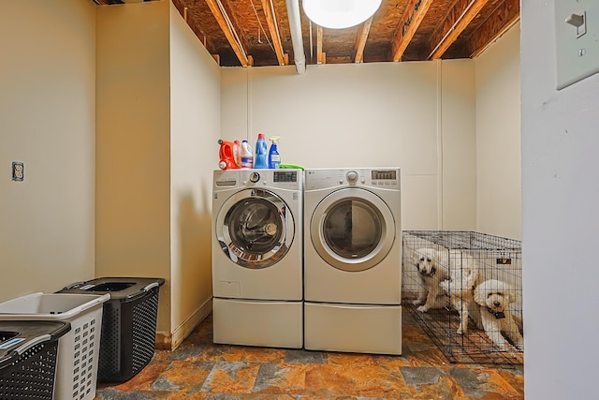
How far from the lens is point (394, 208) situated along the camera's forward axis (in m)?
2.12

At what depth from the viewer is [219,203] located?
7.40 feet

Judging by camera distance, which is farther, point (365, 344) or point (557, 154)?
point (365, 344)

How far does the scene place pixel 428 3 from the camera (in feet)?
7.26

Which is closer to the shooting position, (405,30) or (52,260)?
(52,260)

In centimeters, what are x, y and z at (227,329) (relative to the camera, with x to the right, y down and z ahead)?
(-47, 85, 224)

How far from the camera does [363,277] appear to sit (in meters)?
2.15

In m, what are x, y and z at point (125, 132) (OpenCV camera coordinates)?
(-1.12, -0.43, 2.19)

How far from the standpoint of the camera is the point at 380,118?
3205 millimetres

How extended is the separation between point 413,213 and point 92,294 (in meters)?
2.61

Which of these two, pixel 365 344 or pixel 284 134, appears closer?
pixel 365 344

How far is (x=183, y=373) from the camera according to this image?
1.87 meters

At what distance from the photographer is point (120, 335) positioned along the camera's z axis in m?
1.74

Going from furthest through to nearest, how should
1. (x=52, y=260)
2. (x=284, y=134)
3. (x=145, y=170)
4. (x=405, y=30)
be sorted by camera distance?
1. (x=284, y=134)
2. (x=405, y=30)
3. (x=145, y=170)
4. (x=52, y=260)

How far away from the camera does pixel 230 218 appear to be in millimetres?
2270

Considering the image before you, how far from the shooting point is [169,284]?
216 cm

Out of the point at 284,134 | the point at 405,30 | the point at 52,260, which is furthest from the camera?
the point at 284,134

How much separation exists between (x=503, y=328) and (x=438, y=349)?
0.42 meters

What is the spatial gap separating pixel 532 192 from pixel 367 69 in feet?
9.94

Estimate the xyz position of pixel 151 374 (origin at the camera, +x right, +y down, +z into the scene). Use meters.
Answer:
(-0.81, 0.95, 1.85)

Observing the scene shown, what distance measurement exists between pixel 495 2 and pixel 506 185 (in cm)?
138

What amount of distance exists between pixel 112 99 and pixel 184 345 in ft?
5.47

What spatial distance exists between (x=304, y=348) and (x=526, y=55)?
2.09 m
